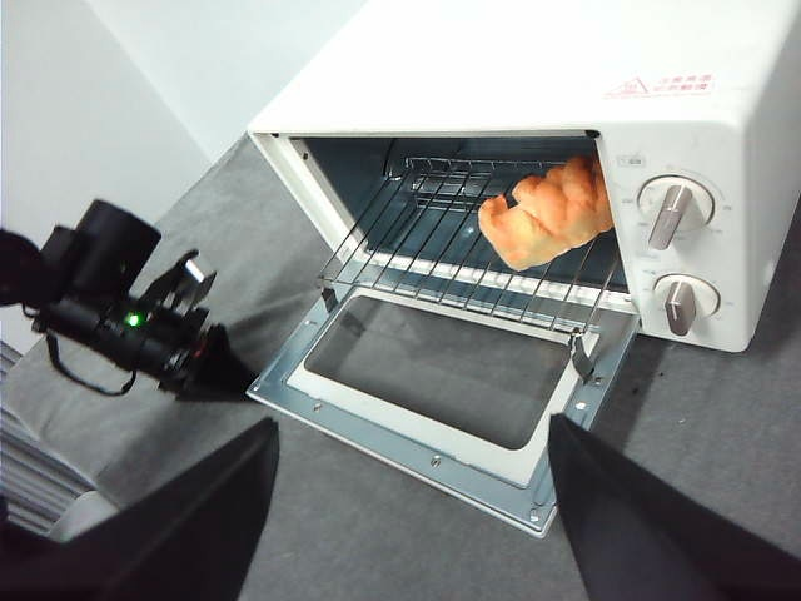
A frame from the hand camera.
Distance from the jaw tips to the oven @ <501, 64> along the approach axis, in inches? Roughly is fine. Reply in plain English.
Only counting the approach direction, the oven @ <501, 64> is forward of the fingertip plane by 11 inches.
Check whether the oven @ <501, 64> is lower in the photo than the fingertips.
No.
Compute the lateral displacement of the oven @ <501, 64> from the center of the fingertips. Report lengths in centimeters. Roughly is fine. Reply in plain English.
I need to move sideways to line up with the oven @ <501, 64>, and the move is 6 centimeters right.
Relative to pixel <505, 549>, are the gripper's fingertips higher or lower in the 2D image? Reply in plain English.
In the 2D image, the gripper's fingertips appear higher than pixel <505, 549>.
